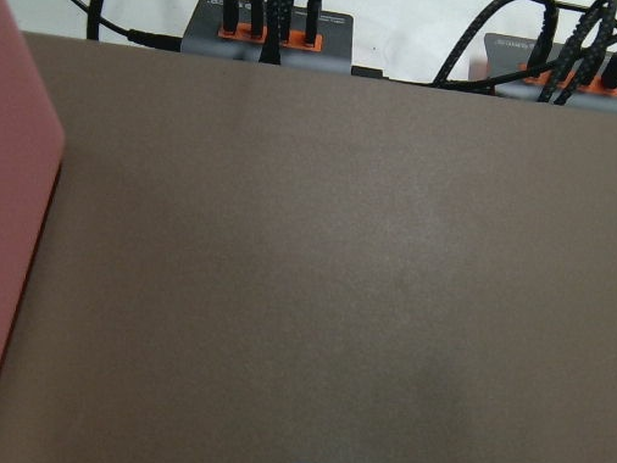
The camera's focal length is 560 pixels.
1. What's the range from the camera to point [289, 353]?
The depth is 0.183 meters.
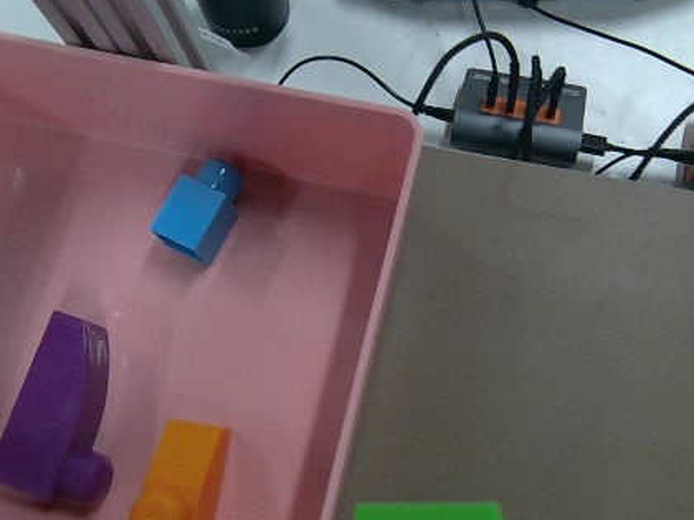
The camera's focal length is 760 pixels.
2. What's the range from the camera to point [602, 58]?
The depth is 0.606 meters.
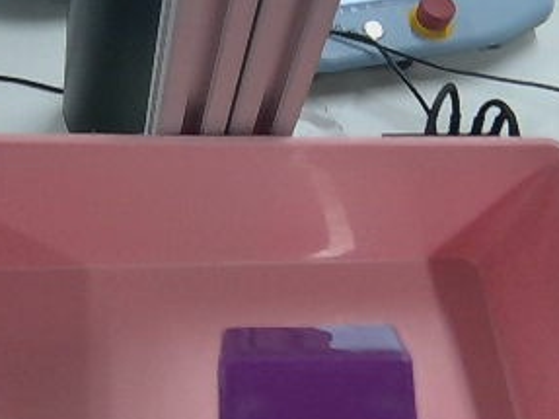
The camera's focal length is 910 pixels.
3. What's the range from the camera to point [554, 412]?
The depth is 0.432 meters.
